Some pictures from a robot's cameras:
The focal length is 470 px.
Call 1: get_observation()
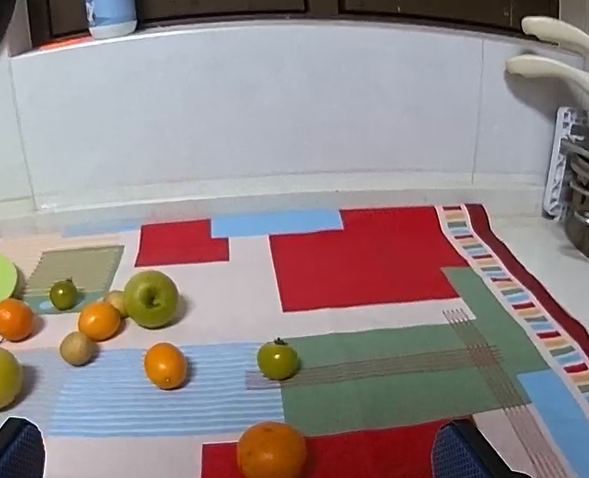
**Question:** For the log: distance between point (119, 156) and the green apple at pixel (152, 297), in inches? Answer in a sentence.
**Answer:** A string stretched from point (119, 156) to the green apple at pixel (152, 297) would measure 9.5 in.

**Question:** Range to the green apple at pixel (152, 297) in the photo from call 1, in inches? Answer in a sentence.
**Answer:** Looking through the camera, the green apple at pixel (152, 297) in the photo from call 1 is about 14.9 in away.

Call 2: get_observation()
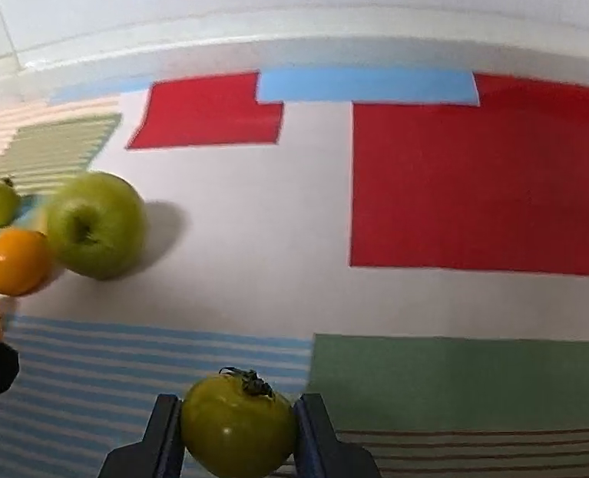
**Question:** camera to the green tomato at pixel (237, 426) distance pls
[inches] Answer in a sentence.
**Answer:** Looking through the camera, the green tomato at pixel (237, 426) is about 4.0 in away.

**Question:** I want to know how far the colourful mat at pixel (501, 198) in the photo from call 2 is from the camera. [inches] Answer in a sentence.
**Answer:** From the look of it, the colourful mat at pixel (501, 198) in the photo from call 2 is 9.2 in from the camera.

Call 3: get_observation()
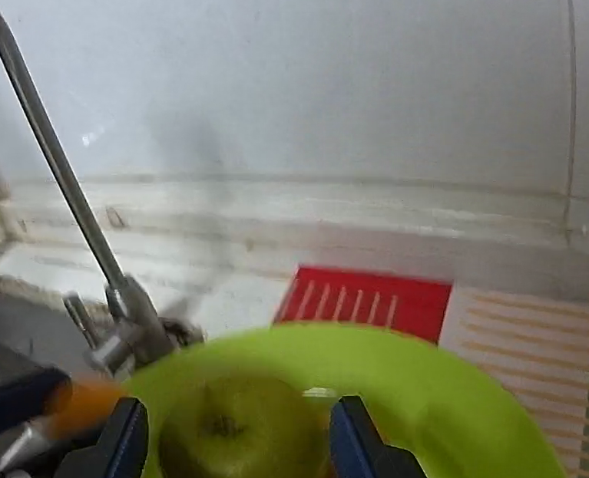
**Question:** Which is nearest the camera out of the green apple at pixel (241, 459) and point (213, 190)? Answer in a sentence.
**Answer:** Comparing the green apple at pixel (241, 459) with point (213, 190), the nearer to the camera is the green apple at pixel (241, 459).

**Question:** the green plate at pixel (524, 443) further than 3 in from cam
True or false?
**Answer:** True.

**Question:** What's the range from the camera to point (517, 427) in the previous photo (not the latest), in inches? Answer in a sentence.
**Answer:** Point (517, 427) in the previous photo (not the latest) appears at a camera distance of 5.7 in.

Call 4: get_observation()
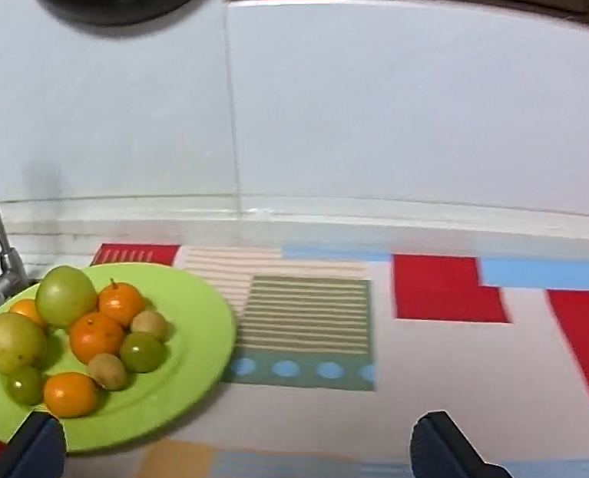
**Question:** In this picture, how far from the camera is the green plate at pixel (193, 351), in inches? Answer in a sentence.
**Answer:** The green plate at pixel (193, 351) has a depth from the camera of 12.8 in.

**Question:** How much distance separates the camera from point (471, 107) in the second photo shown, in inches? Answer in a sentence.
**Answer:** The camera's distance to point (471, 107) in the second photo shown comes out to 11.6 in.

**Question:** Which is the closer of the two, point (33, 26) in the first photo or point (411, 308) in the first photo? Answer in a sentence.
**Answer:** Between point (33, 26) in the first photo and point (411, 308) in the first photo, the one more in the foreground is point (411, 308) in the first photo.

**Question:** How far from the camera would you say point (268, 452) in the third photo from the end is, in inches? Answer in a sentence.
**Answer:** The depth of point (268, 452) in the third photo from the end is 4.0 in.

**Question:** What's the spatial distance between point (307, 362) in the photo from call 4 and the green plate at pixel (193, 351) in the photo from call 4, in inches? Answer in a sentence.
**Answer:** Going straight from point (307, 362) in the photo from call 4 to the green plate at pixel (193, 351) in the photo from call 4 covers 3.2 in.

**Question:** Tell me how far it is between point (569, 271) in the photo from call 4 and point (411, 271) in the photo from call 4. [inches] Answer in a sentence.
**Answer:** The vector from point (569, 271) in the photo from call 4 to point (411, 271) in the photo from call 4 has a length of 6.7 in.

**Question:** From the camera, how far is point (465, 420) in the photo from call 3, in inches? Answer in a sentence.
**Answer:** The range from the camera to point (465, 420) in the photo from call 3 is 6.5 in.

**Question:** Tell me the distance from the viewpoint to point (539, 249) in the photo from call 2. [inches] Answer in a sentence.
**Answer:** Relative to the camera, point (539, 249) in the photo from call 2 sits at a depth of 8.1 in.

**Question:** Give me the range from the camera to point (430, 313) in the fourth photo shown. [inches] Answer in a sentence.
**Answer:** The distance between the lens and point (430, 313) in the fourth photo shown is 15.0 in.

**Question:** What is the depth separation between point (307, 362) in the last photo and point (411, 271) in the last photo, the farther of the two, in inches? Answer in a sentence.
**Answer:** The offset in depth of point (411, 271) in the last photo relative to point (307, 362) in the last photo is 3.6 in.

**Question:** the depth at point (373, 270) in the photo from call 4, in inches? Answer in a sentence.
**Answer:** The z-distance from the camera to point (373, 270) in the photo from call 4 is 16.7 in.

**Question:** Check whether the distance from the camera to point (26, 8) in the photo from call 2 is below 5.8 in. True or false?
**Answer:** False.

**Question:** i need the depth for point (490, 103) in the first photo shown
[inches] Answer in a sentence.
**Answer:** Looking through the camera, point (490, 103) in the first photo shown is about 22.8 in away.

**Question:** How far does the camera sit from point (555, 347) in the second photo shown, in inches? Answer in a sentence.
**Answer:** Along the camera's viewing axis, point (555, 347) in the second photo shown is 6.6 in out.

